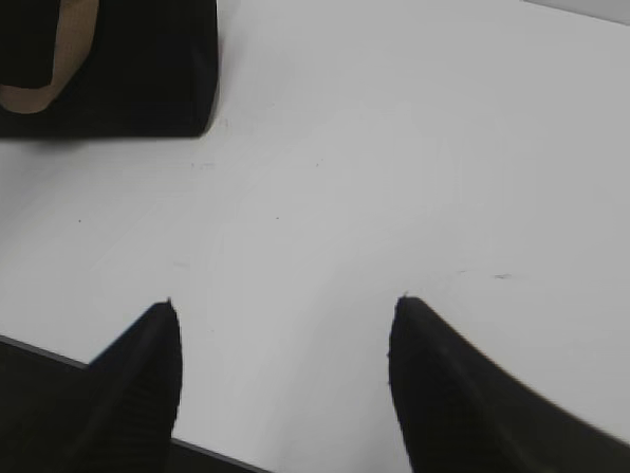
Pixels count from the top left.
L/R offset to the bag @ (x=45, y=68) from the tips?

left: 18.0cm

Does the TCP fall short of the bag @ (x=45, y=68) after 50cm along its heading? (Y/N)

N

